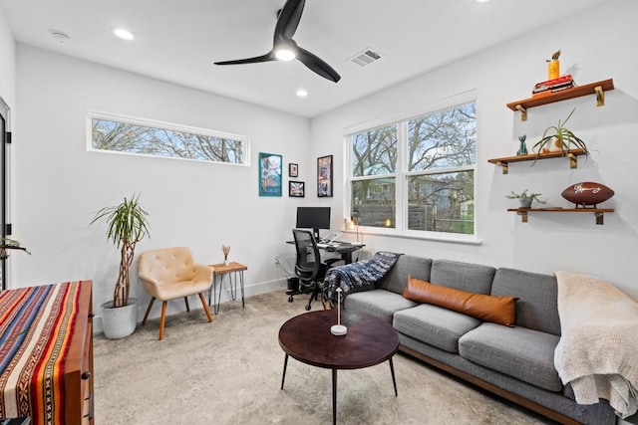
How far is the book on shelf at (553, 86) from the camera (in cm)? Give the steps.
Opposite edges: (532, 91), (574, 80)
True span ≈ 34.8 cm
Span in the image = √((574 - 532)² + (91 - 80)²) = 43 px
Focal length ≈ 300 px
Distance from the camera = focal length · true span / span in the image = 300 · 34.8 / 43 = 242.8 cm
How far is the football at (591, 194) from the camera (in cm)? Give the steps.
Opposite edges: (561, 194), (614, 194)
True span ≈ 39.3 cm
Span in the image = 614 - 561 = 53 px
Distance from the camera = focal length · true span / span in the image = 300 · 39.3 / 53 = 222.5 cm
